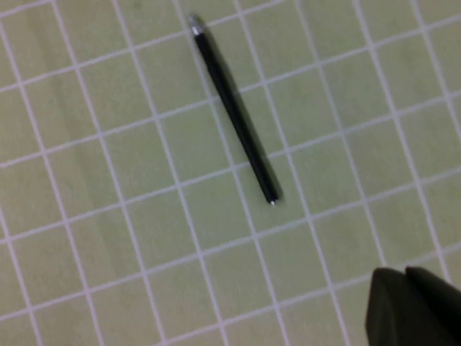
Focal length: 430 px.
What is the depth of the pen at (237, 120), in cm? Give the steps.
True span ≈ 13.3 cm
Edges: (191, 14), (274, 203)
Apparent span = √((274 - 191)² + (203 - 14)²) = 206 px
Distance from the camera = focal length × true span / apparent span = 430 × 13.3 / 206 = 27.8 cm
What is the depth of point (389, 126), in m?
0.287
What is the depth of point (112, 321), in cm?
28.1
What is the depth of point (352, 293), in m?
0.288
